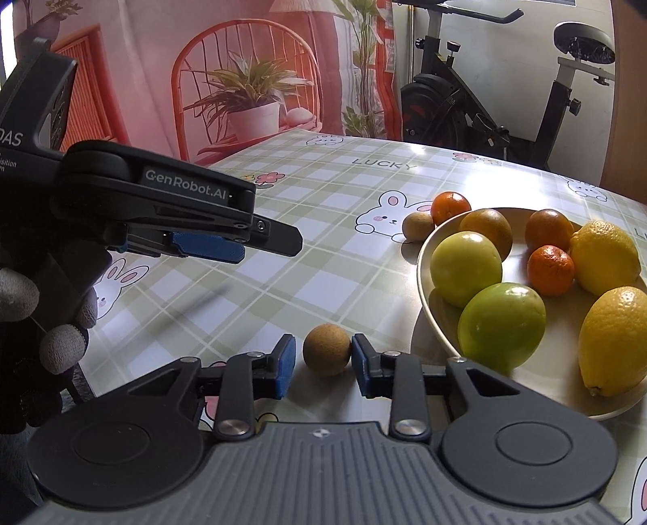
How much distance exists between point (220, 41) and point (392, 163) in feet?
1.74

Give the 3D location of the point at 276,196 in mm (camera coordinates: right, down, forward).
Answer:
(-52, -83, 352)

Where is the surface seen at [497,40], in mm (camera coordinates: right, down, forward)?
(747, -958, 838)

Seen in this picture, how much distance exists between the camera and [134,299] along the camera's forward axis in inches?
9.33

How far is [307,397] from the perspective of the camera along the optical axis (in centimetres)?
15.0

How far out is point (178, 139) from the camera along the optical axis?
60.3cm

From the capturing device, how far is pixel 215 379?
81 millimetres

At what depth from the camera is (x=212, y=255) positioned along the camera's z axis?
0.20 metres

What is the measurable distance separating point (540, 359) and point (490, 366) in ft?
0.15

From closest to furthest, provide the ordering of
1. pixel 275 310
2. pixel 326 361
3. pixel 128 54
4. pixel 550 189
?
pixel 326 361 → pixel 275 310 → pixel 550 189 → pixel 128 54

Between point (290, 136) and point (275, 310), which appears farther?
point (290, 136)

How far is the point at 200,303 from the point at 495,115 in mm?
1402

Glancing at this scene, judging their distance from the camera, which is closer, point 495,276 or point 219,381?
point 219,381

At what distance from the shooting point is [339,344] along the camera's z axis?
0.13m

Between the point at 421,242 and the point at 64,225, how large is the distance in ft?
0.81

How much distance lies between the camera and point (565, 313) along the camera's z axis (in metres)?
0.15

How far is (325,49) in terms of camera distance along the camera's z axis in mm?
699
